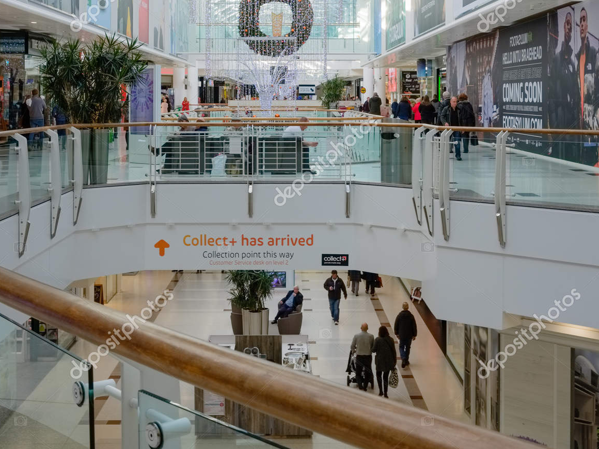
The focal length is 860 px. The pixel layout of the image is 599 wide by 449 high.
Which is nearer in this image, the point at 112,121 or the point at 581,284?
the point at 581,284

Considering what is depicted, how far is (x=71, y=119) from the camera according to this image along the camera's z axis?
546 inches

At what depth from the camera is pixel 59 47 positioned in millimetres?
14535

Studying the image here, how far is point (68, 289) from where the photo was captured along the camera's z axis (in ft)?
43.6

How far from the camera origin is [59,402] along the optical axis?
172 cm

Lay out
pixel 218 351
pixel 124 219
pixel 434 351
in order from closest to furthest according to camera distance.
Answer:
pixel 218 351, pixel 124 219, pixel 434 351

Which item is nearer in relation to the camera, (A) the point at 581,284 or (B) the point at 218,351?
(B) the point at 218,351

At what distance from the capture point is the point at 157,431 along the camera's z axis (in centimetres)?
144

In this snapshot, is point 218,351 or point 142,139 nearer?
point 218,351

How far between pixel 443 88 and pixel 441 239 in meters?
23.5

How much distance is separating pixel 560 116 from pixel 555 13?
2274mm

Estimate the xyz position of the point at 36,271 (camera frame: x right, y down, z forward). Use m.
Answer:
(-3.12, 0.55, 10.16)

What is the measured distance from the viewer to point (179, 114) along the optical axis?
2399 centimetres

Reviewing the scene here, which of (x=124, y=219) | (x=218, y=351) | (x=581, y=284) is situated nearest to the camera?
(x=218, y=351)

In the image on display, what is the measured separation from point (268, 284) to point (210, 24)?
26.6ft

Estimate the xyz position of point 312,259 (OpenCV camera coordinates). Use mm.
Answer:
(196, 541, 13378)

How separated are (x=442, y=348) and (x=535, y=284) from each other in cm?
967

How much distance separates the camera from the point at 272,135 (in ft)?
44.6

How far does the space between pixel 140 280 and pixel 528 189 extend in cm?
1992

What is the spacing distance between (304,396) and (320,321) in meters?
20.7

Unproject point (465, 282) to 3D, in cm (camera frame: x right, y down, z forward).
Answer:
(206, 72, 1076)

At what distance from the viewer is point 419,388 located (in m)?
16.2

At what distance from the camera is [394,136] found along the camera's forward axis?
41.8 ft
